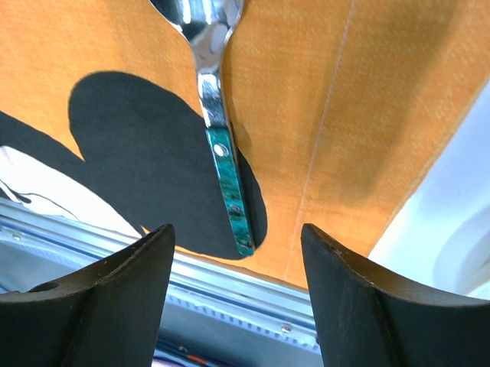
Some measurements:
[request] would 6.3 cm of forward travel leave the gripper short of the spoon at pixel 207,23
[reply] no
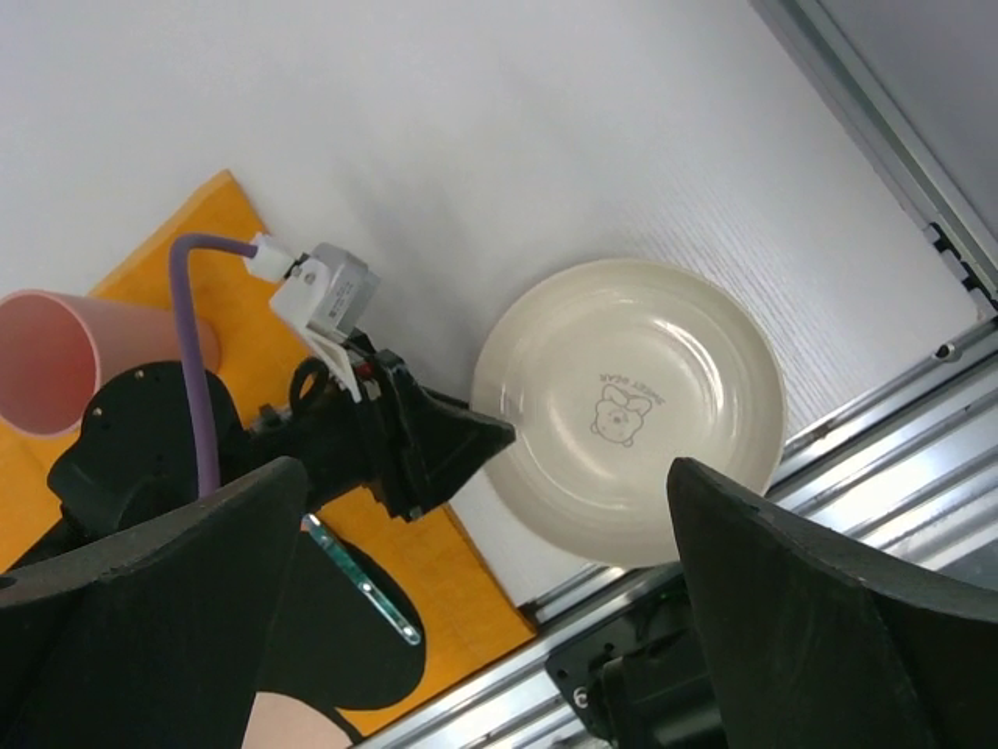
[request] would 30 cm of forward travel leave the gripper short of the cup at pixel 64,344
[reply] no
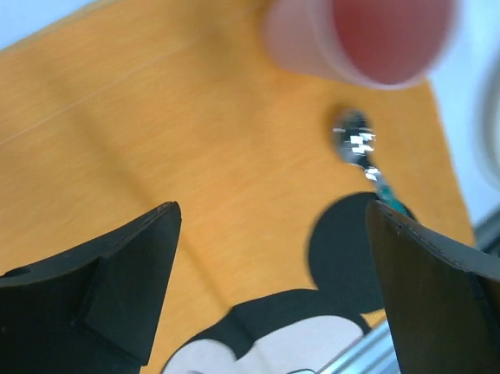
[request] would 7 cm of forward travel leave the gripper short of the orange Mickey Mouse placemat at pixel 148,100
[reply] yes
